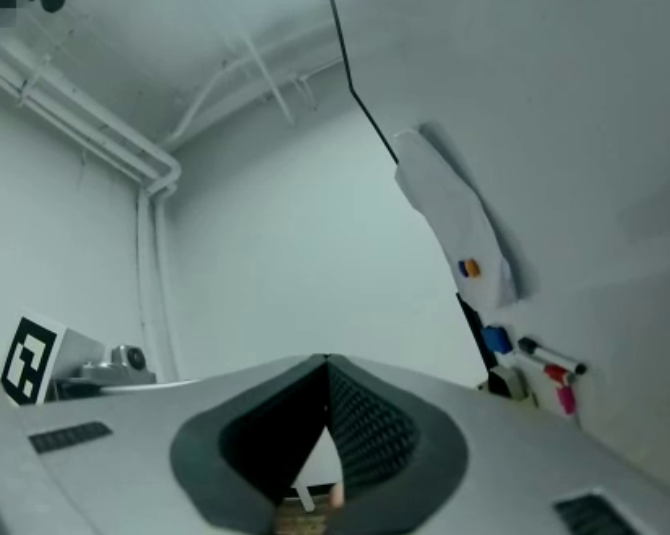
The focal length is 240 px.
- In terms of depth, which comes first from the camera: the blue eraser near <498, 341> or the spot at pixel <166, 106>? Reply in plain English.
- Of the blue eraser near <498, 341> and the spot at pixel <166, 106>, the lower depth value goes to the blue eraser near <498, 341>.
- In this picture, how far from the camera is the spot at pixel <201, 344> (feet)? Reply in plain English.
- The camera is separated from the spot at pixel <201, 344> by 5.7 ft.
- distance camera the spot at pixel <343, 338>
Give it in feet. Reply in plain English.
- The image puts the spot at pixel <343, 338> at a depth of 5.1 ft.
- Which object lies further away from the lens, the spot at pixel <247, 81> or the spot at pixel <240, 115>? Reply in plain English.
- Comparing the spot at pixel <247, 81> with the spot at pixel <240, 115>, the object at greater depth is the spot at pixel <240, 115>.
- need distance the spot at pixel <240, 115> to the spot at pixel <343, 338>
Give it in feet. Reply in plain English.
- Going straight from the spot at pixel <240, 115> to the spot at pixel <343, 338> covers 7.7 ft.
